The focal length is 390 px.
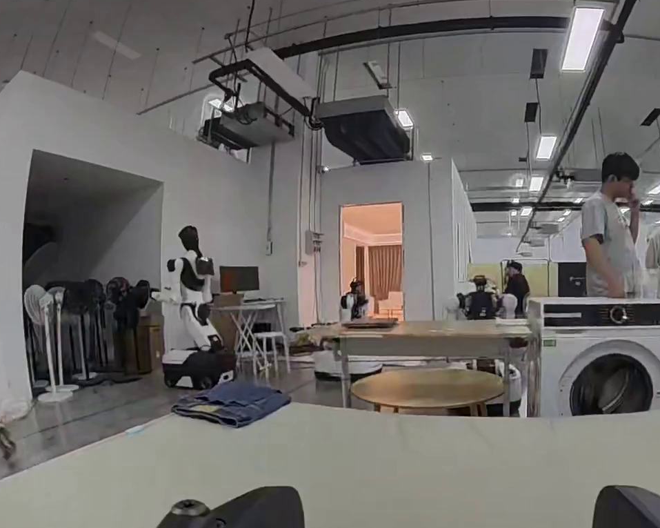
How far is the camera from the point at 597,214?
1.727 metres

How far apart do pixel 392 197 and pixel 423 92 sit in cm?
278.1

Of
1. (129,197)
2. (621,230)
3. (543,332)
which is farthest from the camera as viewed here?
(129,197)

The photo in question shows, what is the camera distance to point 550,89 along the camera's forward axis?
6796 mm

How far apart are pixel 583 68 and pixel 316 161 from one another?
456.7 cm

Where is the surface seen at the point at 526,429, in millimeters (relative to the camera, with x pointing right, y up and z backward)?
(434, -378, -756)

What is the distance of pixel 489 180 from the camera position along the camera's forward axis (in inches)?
334.78

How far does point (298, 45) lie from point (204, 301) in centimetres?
296.1

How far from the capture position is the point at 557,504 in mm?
423

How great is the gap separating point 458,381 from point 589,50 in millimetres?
3723

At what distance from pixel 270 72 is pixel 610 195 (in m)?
3.812

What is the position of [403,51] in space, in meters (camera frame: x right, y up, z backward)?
(1.069, 3.803, -6.349)

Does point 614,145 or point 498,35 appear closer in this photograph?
point 498,35

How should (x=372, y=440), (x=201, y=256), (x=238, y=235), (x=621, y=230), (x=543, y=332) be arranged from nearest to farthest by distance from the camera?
(x=372, y=440) < (x=543, y=332) < (x=621, y=230) < (x=201, y=256) < (x=238, y=235)

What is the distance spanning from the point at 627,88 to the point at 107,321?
9.898m

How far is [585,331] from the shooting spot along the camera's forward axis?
1173mm

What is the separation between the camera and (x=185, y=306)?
374.3 centimetres

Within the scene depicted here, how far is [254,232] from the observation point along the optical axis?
6526 millimetres

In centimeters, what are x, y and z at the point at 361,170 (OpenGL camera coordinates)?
(49.3, 164.0, -680.8)

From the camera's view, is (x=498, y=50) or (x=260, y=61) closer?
(x=260, y=61)

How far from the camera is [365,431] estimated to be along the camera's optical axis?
0.852m

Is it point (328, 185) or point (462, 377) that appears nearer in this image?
point (462, 377)

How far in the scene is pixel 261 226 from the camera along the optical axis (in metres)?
6.618
